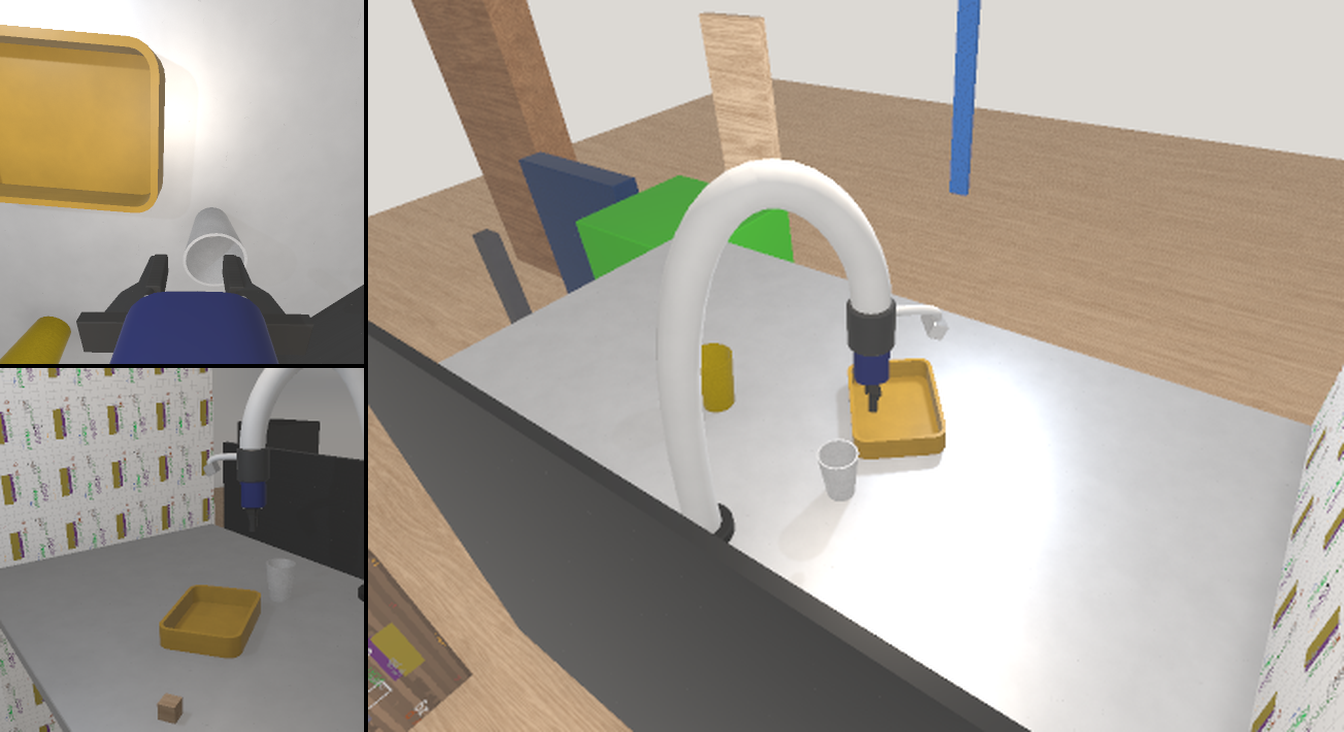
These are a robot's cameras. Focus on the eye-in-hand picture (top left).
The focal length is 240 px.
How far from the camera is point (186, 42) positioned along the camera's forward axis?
10.26 inches

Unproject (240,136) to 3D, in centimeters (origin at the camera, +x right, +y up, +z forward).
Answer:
(6.8, 4.8, 28.1)

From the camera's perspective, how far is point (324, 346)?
36.1 cm

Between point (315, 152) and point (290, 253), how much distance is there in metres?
0.140

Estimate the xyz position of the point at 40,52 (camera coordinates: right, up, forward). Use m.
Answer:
(-0.138, 0.123, 0.271)

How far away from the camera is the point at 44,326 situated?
0.363m

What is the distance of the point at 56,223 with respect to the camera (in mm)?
331

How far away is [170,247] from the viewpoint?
330 mm

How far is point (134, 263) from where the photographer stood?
0.342m

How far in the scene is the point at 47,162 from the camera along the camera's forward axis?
304 mm

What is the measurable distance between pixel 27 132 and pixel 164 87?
0.165 m

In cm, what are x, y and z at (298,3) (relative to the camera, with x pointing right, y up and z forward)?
(10.9, 16.0, 24.4)

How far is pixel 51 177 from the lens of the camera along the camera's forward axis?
309 mm

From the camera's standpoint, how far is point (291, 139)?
27.8 cm
